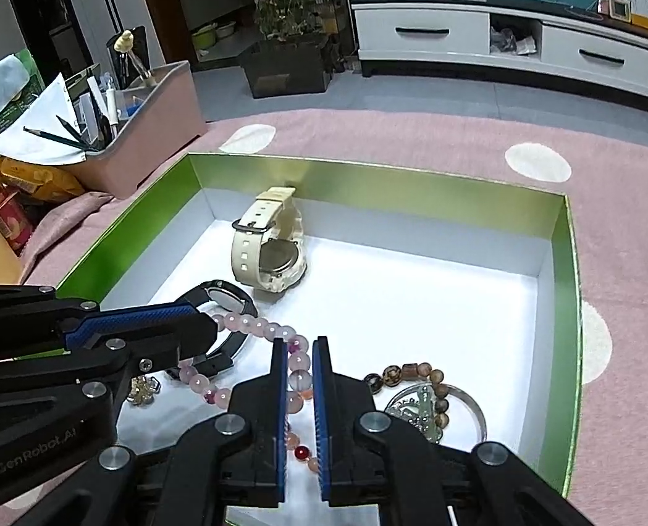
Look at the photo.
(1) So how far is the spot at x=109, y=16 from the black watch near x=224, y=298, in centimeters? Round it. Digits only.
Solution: 291
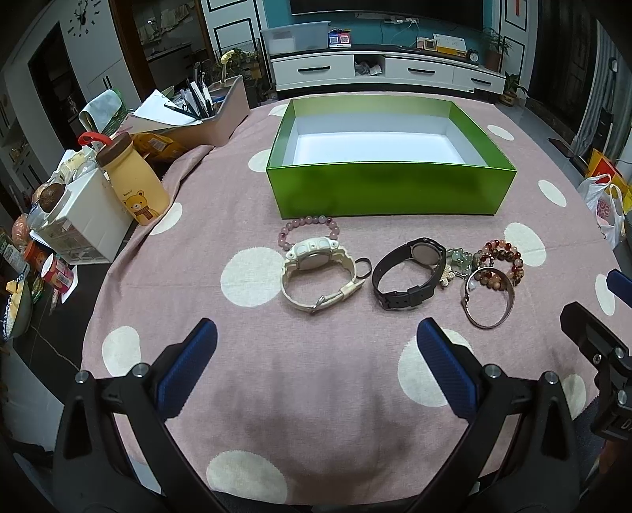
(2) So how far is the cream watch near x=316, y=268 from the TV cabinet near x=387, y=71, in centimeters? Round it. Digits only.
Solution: 190
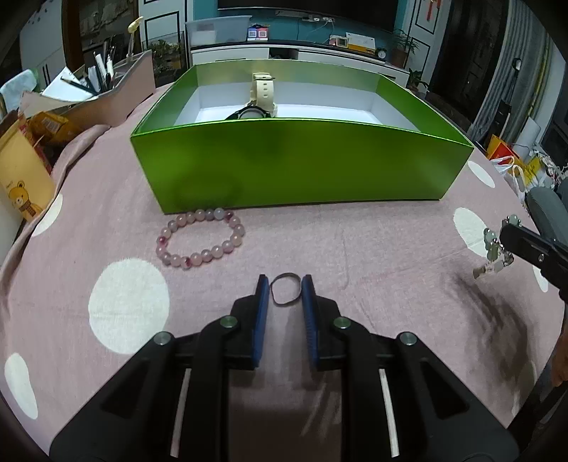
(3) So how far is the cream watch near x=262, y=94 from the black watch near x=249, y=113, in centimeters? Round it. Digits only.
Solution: 3
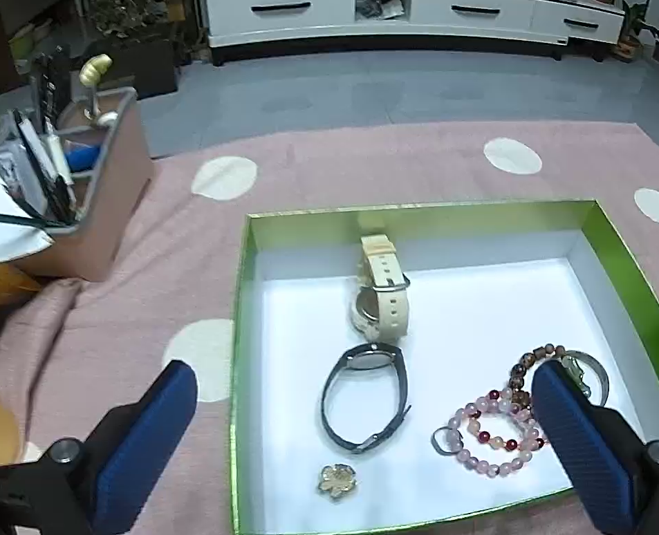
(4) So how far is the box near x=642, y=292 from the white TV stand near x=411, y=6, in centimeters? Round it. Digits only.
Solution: 168
